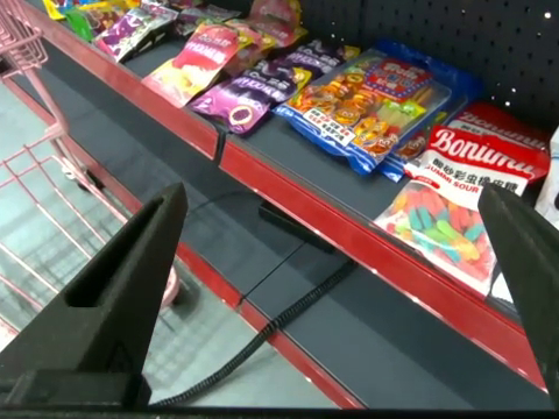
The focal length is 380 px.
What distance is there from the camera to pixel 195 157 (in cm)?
108.5

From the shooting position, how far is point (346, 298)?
79.4cm

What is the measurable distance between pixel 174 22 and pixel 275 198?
0.42 meters

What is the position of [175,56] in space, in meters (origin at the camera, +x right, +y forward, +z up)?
(-0.174, 0.659, 0.258)

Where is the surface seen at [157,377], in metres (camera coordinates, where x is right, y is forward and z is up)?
(-0.259, 0.843, -0.361)

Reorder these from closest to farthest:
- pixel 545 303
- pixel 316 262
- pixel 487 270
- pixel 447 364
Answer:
pixel 545 303
pixel 487 270
pixel 447 364
pixel 316 262

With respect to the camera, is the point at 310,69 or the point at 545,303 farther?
the point at 310,69

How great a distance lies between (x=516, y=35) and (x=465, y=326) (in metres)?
0.36

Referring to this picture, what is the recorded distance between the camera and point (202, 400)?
0.81 metres

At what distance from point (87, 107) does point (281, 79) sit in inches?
36.88

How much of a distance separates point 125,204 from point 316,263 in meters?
0.57

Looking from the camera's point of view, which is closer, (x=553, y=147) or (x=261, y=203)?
(x=553, y=147)

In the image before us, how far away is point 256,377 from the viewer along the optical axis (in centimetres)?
80.0

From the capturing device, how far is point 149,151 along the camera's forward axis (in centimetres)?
111.3

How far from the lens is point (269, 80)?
57.1 cm

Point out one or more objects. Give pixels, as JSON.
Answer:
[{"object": "black cable", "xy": [290, 314]}]

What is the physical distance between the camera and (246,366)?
2.677 feet

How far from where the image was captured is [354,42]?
2.088 ft
